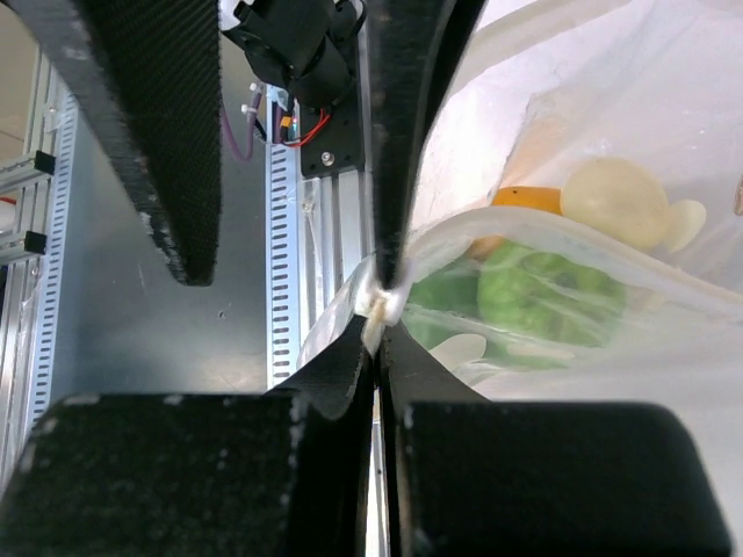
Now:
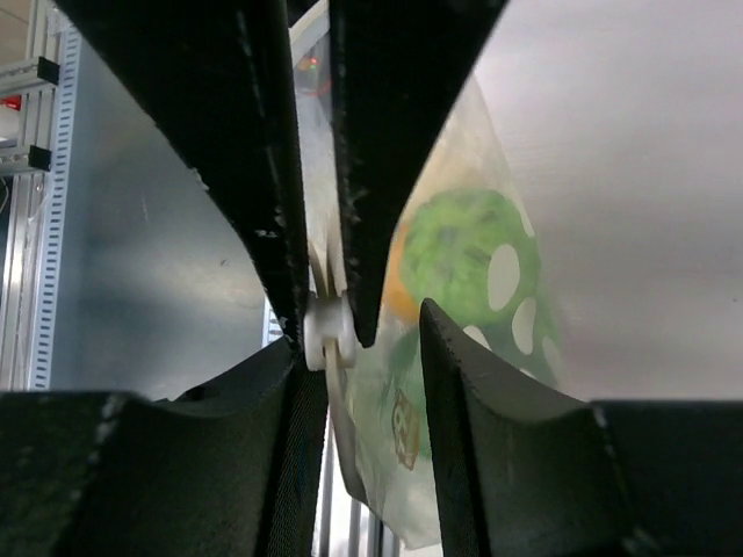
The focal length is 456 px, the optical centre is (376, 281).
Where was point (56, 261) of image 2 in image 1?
[51, 341]
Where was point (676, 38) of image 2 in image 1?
[621, 56]
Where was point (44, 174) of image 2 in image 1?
[39, 258]
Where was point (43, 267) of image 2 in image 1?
[37, 348]
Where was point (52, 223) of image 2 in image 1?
[47, 303]
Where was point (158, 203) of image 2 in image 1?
[154, 269]
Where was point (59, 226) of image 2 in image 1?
[54, 306]
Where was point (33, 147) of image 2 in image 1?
[28, 233]
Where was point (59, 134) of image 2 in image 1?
[55, 218]
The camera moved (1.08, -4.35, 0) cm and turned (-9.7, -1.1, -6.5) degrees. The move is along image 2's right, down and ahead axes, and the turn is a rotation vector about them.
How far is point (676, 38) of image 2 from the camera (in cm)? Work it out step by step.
Same point in image 1: (621, 56)
Lens distortion: small
With the camera's turn undone = (621, 56) rotated by (9.7, 1.1, 6.5) degrees = (690, -18)
Disparity in y = -18 - 38 = -56 px
Pixels from centre = -18 - 281 = -299 px
Depth = (focal length * move down - pixels from centre * move ahead) / disparity = (456 * (-4.35) - (-299) * 0) / (-56) = (-1983.6 - 0) / (-56) = -1983.6 / (-56) = 35.4 cm
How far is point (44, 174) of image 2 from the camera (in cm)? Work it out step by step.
Same point in image 1: (39, 258)
Lens distortion: small
With the camera's turn undone = (39, 258) rotated by (9.7, 1.1, 6.5) degrees = (52, 142)
Disparity in y = 142 - 174 = -32 px
Pixels from centre = 142 - 281 = -139 px
Depth = (focal length * move down - pixels from centre * move ahead) / disparity = (456 * (-4.35) - (-139) * 0) / (-32) = (-1983.6 - 0) / (-32) = -1983.6 / (-32) = 62.0 cm
